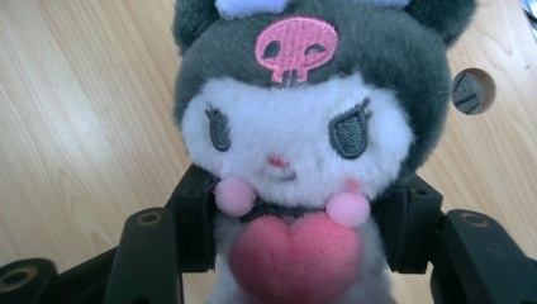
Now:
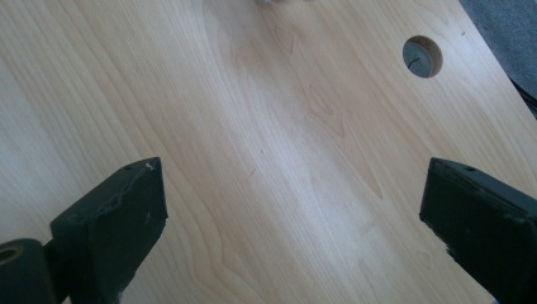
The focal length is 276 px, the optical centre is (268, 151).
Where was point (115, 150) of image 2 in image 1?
[167, 163]
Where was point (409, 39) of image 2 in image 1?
[462, 71]
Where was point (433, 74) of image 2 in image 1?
[482, 109]
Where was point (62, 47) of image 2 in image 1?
[127, 68]
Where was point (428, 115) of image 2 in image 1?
[466, 154]
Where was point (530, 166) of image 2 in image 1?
out of view
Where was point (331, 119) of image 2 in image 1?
hidden
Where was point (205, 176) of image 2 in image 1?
hidden
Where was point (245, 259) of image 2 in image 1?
hidden
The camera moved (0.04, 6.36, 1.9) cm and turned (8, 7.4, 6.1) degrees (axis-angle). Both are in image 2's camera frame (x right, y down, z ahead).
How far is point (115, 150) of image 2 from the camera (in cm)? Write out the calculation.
Match in image 1: (167, 163)
Lens distortion: small
Without the rotation = (167, 163) rotated by (-8, -7.4, -6.1) degrees = (126, 218)
Disparity in y = 218 − 150 = 68 px
Pixels from centre = 218 − 151 = 67 px
Depth = (focal length × move down − pixels from centre × move ahead) / disparity = (276 × 6.36 − 67 × 1.9) / 68 = (1755.36 − 127.3) / 68 = 1628.06 / 68 = 23.9 cm
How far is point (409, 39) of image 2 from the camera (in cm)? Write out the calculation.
Match in image 1: (462, 71)
Lens distortion: small
Without the rotation = (462, 71) rotated by (-8, -7.4, -6.1) degrees = (401, 100)
Disparity in y = 100 − 39 = 61 px
Pixels from centre = 100 − 151 = -51 px
Depth = (focal length × move down − pixels from centre × move ahead) / disparity = (276 × 6.36 − (-51) × 1.9) / 61 = (1755.36 − (-96.9)) / 61 = 1852.26 / 61 = 30.4 cm
